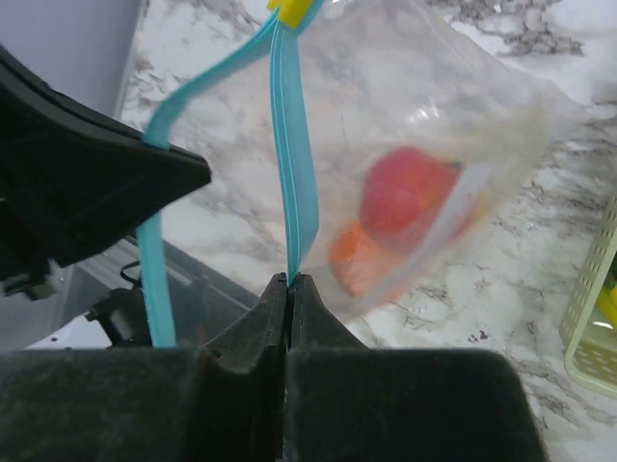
Depth to pixel x=312, y=51, please.
=> 17.6 in.
Depth to pixel x=359, y=299, please.
=> 17.4 in.
Depth to pixel x=500, y=269, please.
=> 15.1 in.
Depth to pixel x=88, y=30, please.
=> 21.4 in.
Depth to pixel x=411, y=188, please.
=> 15.8 in.
Depth to pixel x=221, y=308, please.
=> 21.0 in.
